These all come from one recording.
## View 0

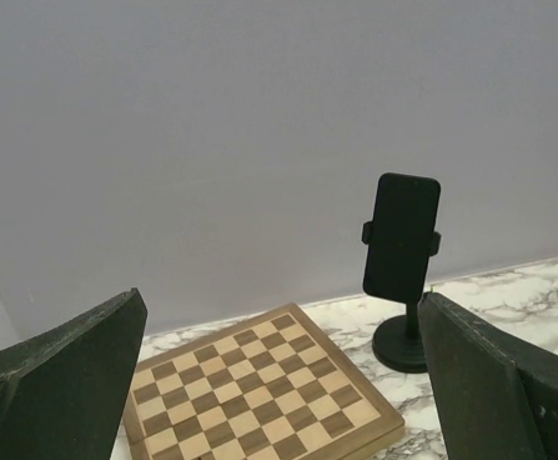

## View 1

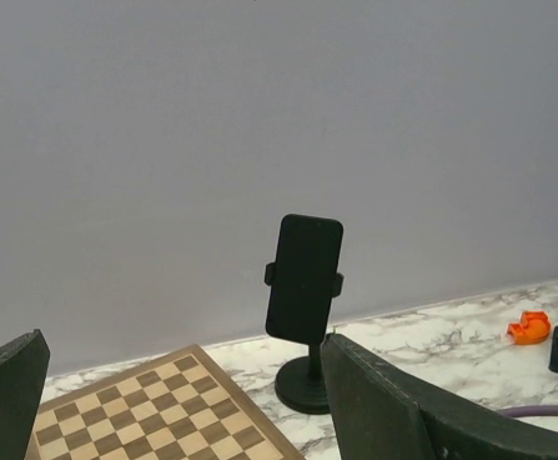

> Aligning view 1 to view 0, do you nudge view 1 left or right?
right
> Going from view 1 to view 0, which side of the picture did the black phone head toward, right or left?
right
